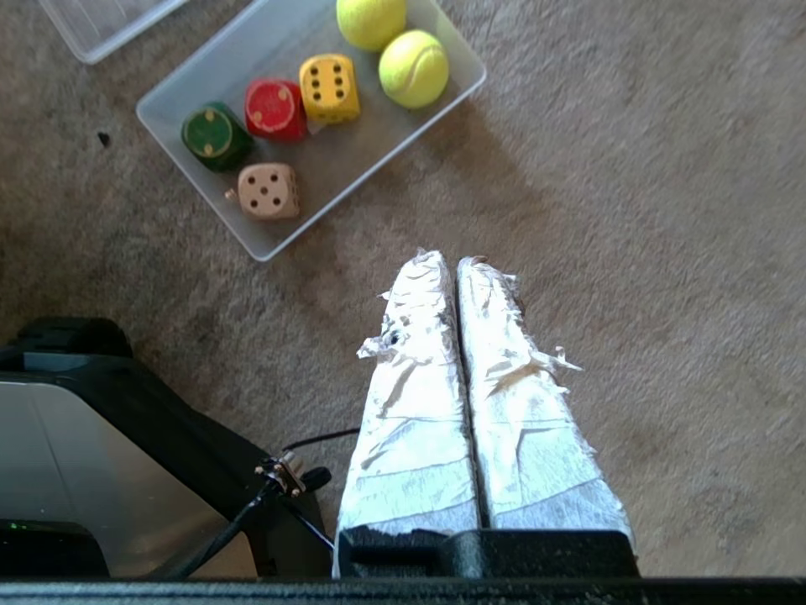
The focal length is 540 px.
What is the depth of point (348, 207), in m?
0.56
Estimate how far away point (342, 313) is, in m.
0.57
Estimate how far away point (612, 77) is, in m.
0.53
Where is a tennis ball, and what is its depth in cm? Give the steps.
Location: (416, 57)
Endpoints: (388, 96), (440, 44)
Size in the image = sqrt((440 - 388)**2 + (96 - 44)**2) = 74 px
Real size ~ 6.4 cm
Depth = focal length * real size / size in the image = 540 * 6.4 / 74 = 46.7 cm
